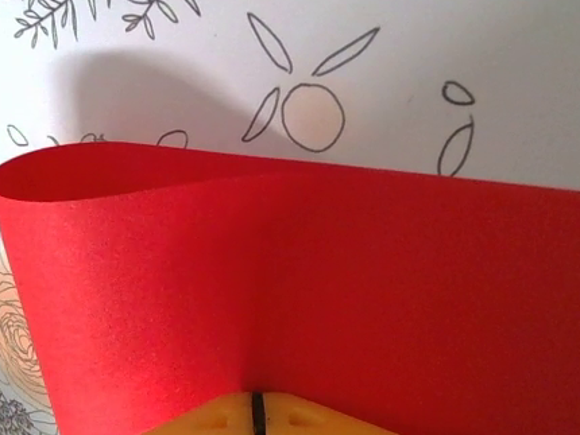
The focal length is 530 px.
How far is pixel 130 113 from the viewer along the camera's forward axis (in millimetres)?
85

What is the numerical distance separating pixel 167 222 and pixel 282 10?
36 mm

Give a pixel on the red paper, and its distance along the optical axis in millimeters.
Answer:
[358, 284], 75 millimeters

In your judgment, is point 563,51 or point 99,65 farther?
point 99,65

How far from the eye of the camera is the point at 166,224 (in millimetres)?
82

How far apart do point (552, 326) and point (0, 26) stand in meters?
0.10

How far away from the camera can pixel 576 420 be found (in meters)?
0.07

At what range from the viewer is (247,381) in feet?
0.29

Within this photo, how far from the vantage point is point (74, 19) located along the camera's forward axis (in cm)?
8.4

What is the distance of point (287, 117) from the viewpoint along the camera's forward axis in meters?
0.07

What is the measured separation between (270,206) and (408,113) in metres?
0.02

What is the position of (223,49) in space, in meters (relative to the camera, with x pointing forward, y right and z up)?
(0.073, -0.009, 0.024)

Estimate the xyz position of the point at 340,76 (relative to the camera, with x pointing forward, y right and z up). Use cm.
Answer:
(6.7, 0.6, 1.8)

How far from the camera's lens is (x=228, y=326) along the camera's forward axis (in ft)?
0.28

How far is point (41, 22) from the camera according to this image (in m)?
0.09

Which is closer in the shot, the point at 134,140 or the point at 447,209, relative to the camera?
the point at 447,209

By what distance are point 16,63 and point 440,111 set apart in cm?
7.7

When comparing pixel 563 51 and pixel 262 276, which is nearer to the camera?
pixel 563 51
